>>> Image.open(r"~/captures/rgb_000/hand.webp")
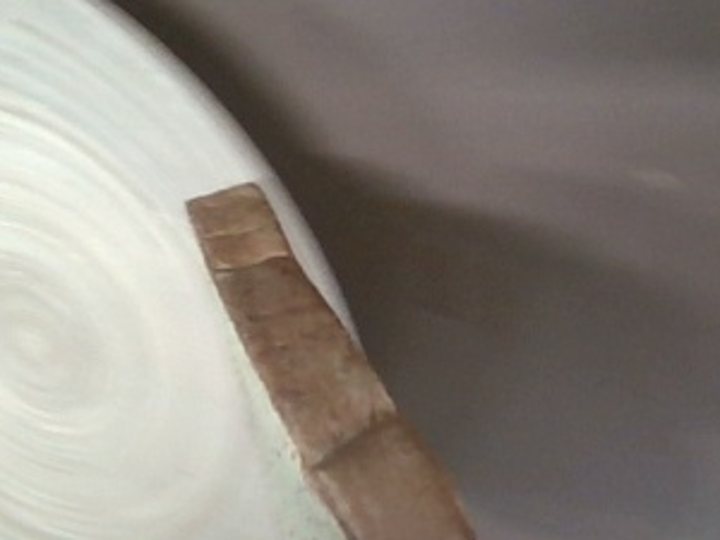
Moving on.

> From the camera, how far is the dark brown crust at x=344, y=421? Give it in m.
Roughly 0.152 m.
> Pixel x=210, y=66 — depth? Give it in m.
Roughly 0.305 m.
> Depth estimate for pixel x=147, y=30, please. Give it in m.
Roughly 0.310 m.
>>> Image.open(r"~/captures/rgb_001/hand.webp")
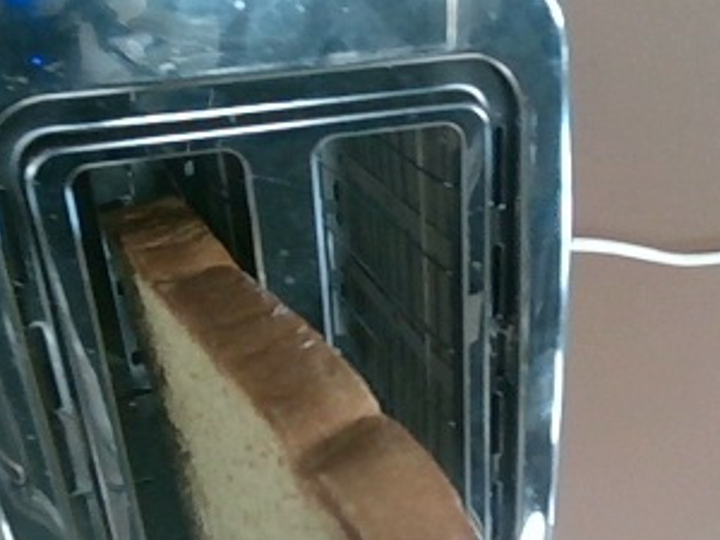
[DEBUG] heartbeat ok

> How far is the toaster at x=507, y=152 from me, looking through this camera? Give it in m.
Roughly 0.235 m.
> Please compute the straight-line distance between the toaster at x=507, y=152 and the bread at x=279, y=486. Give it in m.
Roughly 0.112 m.
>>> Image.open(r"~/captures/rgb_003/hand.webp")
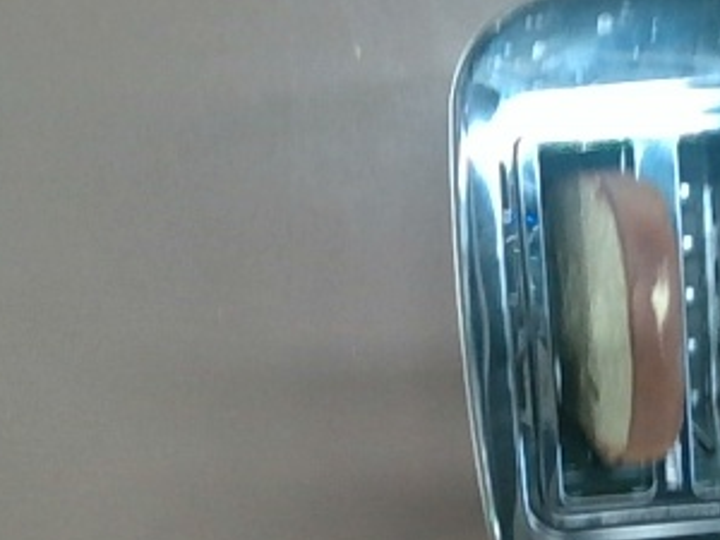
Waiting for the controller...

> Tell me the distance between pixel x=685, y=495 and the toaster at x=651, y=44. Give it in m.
Roughly 0.174 m.
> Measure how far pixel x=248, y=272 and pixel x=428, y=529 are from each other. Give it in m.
Roughly 0.185 m.
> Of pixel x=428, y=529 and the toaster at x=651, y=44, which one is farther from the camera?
Pixel x=428, y=529.
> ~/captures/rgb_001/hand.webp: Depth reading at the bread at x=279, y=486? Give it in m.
Roughly 0.162 m.
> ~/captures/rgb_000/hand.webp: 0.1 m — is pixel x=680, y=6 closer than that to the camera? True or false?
False.
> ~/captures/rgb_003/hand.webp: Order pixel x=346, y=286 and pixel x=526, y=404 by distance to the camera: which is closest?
Pixel x=526, y=404.
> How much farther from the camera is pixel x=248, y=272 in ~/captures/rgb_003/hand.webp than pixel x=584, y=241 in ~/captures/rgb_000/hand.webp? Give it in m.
0.278 m.
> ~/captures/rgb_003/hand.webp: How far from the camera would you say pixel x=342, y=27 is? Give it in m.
Roughly 0.539 m.
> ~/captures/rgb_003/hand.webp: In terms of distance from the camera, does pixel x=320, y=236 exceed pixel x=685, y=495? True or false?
True.
